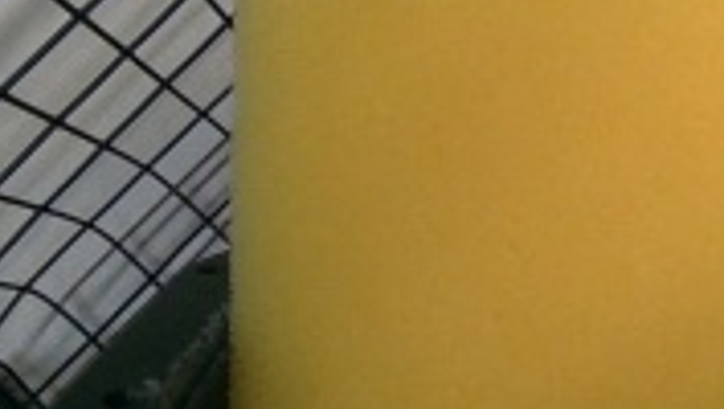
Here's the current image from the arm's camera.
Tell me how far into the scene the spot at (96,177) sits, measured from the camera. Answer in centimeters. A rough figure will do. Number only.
16
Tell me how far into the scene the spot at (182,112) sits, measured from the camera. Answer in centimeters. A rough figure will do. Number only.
16
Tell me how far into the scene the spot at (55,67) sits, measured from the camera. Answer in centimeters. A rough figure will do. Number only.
17
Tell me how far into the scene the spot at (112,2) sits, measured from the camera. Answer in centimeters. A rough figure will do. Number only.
17
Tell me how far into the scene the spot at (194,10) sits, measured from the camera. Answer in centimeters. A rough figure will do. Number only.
16
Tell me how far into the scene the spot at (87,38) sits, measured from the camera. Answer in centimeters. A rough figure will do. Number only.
17
